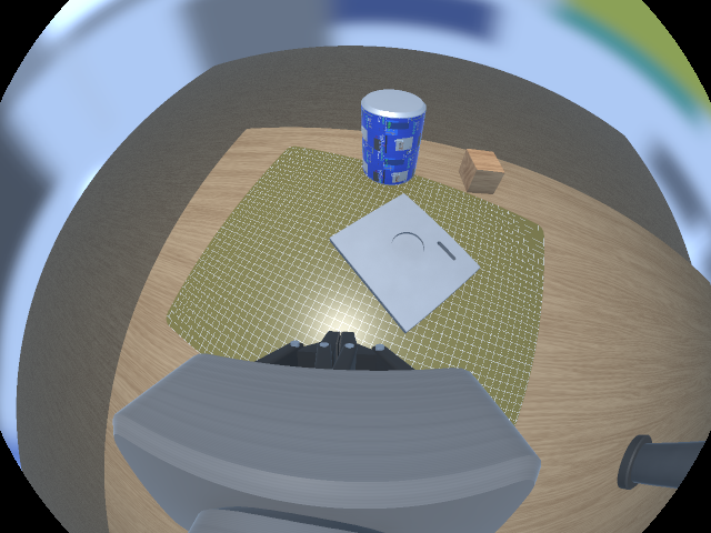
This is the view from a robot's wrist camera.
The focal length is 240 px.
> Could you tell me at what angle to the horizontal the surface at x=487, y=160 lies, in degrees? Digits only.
0
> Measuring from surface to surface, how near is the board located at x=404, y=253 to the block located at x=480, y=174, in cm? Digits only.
8
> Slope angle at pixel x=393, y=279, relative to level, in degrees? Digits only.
0
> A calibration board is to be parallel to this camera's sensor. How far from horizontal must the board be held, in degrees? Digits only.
26
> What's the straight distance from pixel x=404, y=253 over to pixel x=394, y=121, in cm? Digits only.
14
